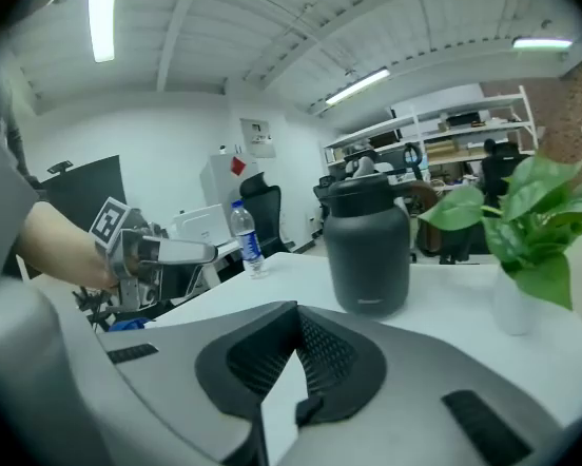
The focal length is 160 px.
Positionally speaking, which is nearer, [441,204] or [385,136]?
[441,204]

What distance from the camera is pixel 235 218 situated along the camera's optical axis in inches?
17.15

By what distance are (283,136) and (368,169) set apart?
1.823 metres

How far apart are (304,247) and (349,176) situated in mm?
1627

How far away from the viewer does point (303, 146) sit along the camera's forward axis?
280.3 centimetres

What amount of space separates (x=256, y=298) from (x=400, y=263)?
31.9 centimetres

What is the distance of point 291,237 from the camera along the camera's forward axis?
8.311 feet

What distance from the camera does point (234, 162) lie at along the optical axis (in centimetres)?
147.5

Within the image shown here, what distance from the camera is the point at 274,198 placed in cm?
124.4

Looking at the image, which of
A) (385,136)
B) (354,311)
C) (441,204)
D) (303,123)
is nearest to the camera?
(441,204)

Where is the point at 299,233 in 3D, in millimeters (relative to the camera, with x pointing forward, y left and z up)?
(2662, -150, -9)

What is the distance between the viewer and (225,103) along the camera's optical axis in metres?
1.775

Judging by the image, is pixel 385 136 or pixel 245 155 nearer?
pixel 245 155

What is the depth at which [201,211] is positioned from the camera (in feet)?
2.904

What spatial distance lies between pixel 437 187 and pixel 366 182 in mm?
2819

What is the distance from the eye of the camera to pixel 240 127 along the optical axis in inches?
72.71

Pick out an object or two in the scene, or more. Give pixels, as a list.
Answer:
- blue scrap (125,325)

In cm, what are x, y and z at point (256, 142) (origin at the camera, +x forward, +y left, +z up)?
(201.2, 49.3, 125.6)
